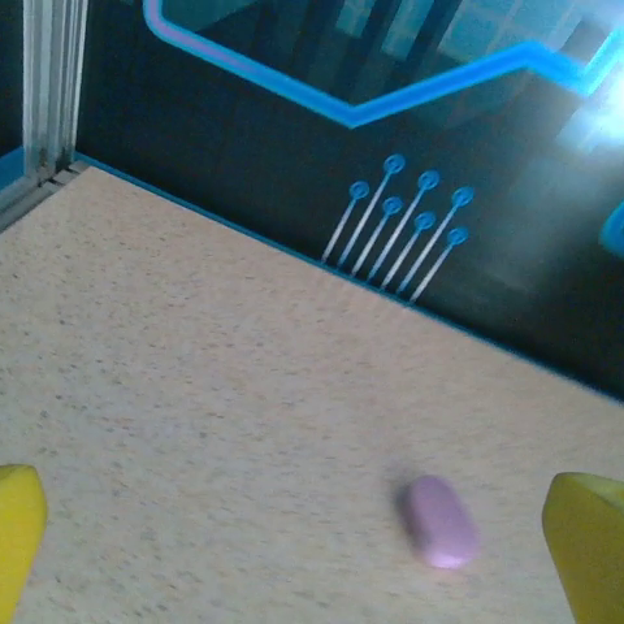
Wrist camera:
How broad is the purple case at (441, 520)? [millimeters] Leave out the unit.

45

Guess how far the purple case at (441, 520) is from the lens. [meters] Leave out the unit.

0.342

